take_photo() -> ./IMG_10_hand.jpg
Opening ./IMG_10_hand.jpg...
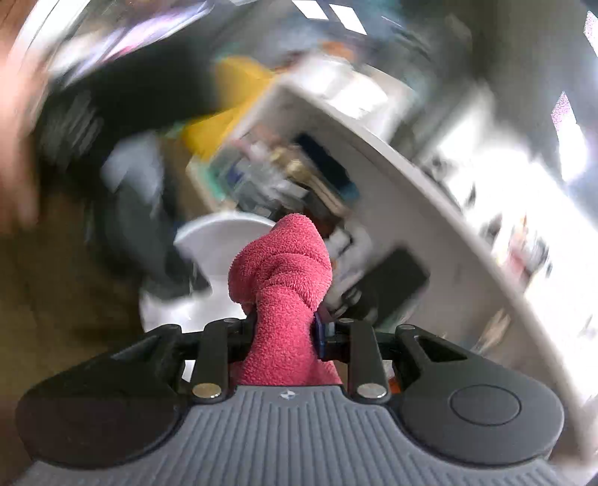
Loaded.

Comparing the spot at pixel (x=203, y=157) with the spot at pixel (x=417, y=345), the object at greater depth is the spot at pixel (x=203, y=157).
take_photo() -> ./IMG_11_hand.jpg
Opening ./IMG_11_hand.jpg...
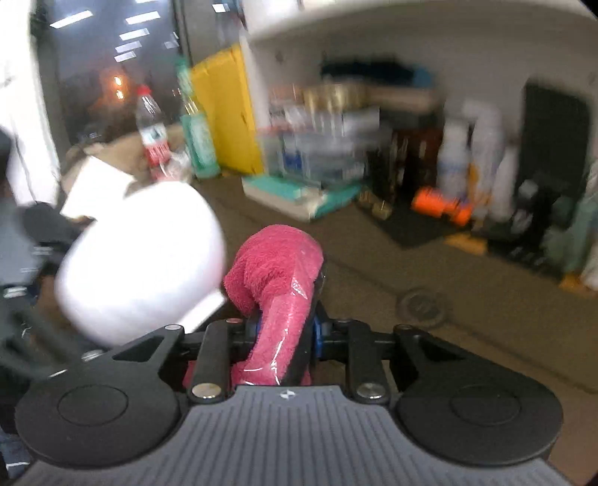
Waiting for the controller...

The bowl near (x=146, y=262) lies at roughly 13 centimeters from the camera.
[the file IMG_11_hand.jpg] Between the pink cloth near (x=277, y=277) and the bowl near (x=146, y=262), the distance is 7 centimeters.
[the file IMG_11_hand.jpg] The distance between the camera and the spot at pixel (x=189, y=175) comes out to 51 centimeters.
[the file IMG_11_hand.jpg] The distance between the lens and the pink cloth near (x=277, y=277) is 13 centimeters.
